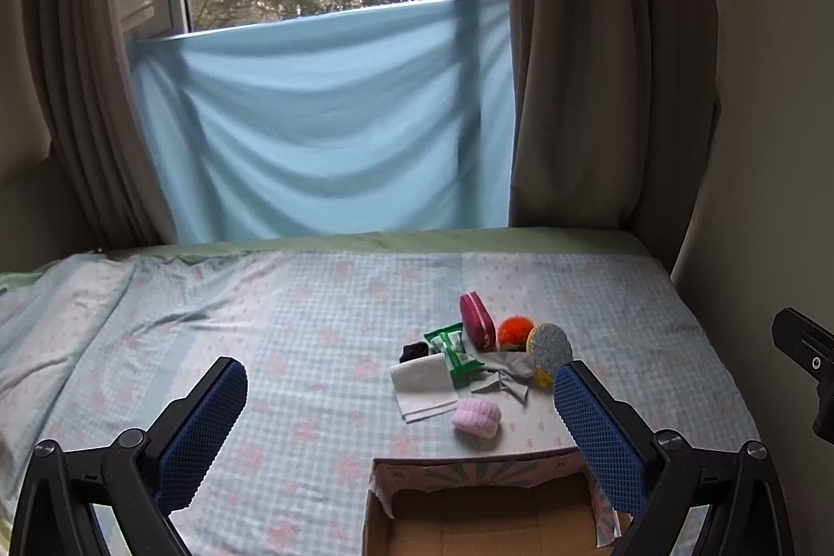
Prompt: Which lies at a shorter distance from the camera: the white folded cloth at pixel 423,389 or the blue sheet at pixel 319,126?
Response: the white folded cloth

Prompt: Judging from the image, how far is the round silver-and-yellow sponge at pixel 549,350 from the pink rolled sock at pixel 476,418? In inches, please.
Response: 7.3 in

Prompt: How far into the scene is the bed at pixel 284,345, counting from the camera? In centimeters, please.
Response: 70.1 cm

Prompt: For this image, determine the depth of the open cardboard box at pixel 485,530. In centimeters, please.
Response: 39.1 cm

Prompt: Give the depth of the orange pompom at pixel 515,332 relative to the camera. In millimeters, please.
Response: 622 mm

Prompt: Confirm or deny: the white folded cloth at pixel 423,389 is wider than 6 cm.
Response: yes

